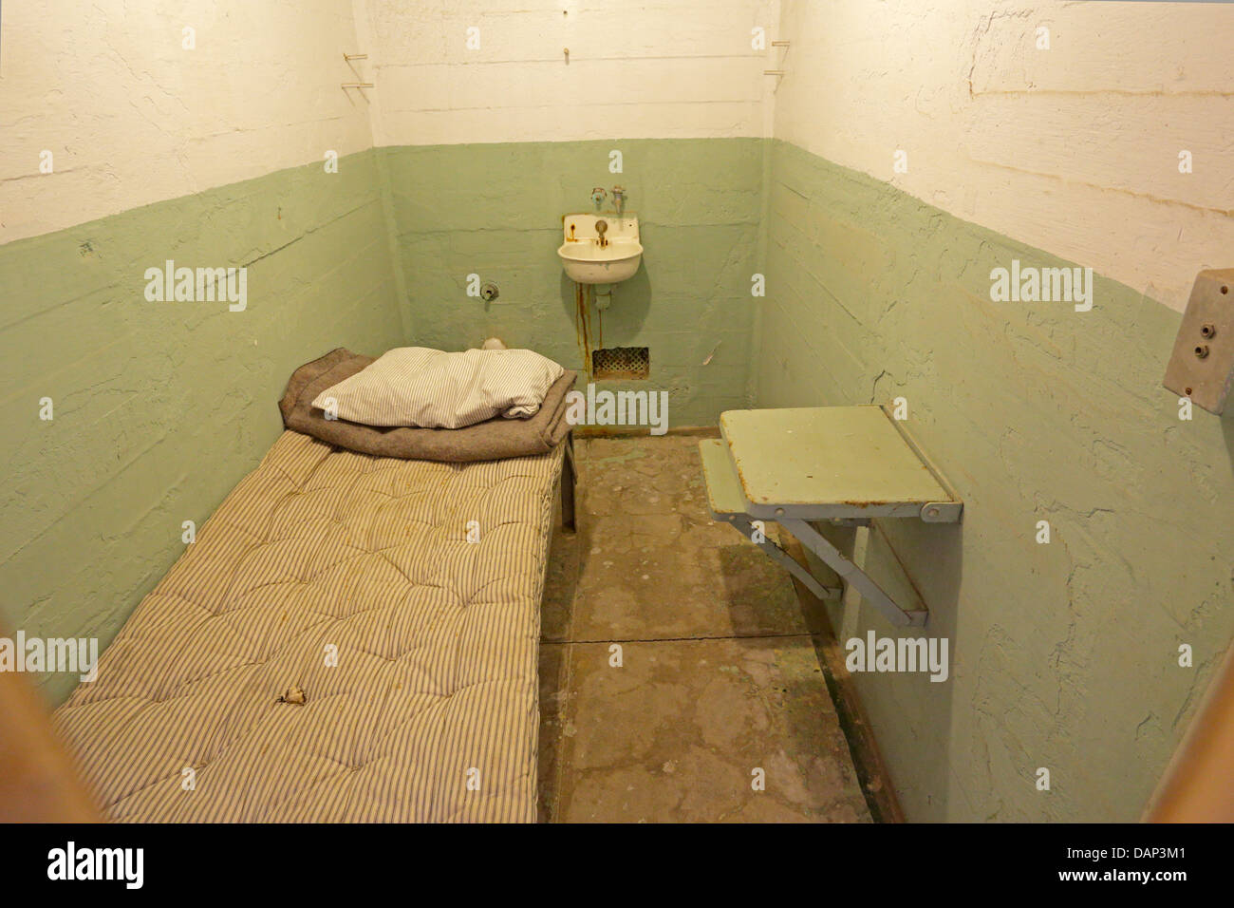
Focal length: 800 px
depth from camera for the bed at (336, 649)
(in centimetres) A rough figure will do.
Roughly 145 centimetres.

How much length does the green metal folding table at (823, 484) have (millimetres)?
Roughly 503 millimetres.

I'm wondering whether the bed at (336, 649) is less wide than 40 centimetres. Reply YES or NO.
NO.

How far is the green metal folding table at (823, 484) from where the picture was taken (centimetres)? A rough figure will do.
Roughly 143 centimetres.

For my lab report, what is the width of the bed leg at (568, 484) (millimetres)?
Roughly 38 millimetres.

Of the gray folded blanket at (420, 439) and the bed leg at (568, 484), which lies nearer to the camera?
The gray folded blanket.

